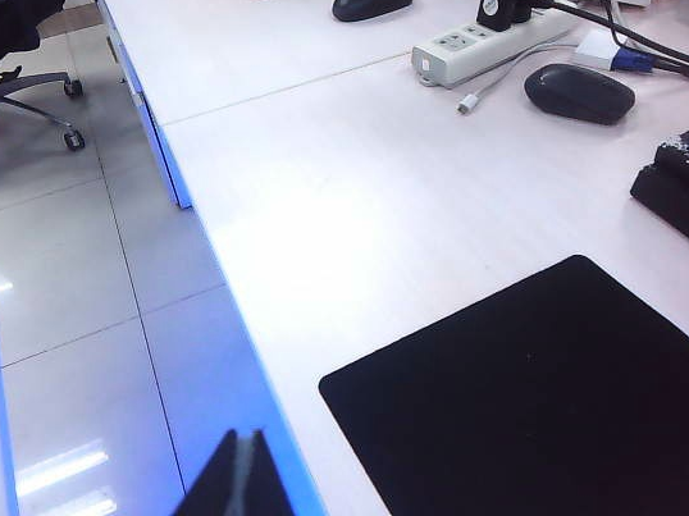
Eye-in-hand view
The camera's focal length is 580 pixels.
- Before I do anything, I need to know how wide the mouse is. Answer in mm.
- Approximately 50 mm
